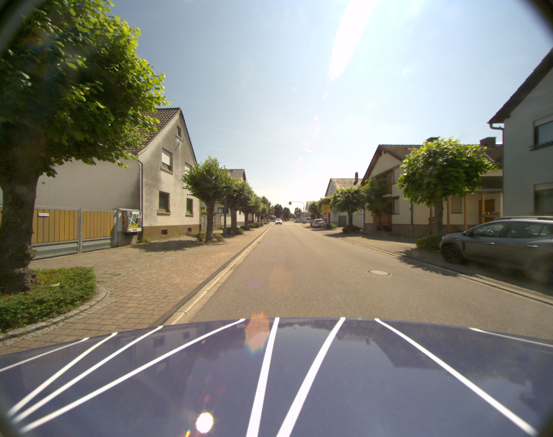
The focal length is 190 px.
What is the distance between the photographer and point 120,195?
10.2 meters

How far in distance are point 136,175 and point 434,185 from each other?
45.6ft

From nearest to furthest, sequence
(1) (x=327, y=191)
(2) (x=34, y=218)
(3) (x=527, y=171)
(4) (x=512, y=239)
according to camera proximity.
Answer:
1. (4) (x=512, y=239)
2. (2) (x=34, y=218)
3. (3) (x=527, y=171)
4. (1) (x=327, y=191)

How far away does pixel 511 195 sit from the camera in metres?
8.81

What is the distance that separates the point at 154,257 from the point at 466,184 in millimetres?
14163

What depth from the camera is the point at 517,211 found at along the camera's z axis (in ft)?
28.2

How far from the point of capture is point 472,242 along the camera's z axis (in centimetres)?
583

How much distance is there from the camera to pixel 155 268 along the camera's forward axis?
6.21m

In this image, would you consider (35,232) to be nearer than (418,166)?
Yes

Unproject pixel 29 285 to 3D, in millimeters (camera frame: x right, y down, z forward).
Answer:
(-4031, 1054, 3155)

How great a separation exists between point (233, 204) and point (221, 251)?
25.5 ft

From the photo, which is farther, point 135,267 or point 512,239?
point 135,267

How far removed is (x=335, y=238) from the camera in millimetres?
18261

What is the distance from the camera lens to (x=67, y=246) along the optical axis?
693 cm

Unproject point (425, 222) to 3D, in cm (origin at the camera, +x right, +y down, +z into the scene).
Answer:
(1151, 16, 1510)

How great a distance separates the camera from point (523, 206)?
837 cm

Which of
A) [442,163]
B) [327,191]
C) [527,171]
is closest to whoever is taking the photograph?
[442,163]

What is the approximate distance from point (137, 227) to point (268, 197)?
48560 mm

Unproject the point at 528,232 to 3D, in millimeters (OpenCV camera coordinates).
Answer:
(6009, 276, 4649)

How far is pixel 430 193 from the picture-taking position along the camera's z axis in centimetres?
844

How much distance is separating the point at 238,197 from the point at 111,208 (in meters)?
8.62

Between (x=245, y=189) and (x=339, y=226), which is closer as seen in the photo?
(x=245, y=189)

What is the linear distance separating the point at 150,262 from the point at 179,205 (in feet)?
27.1
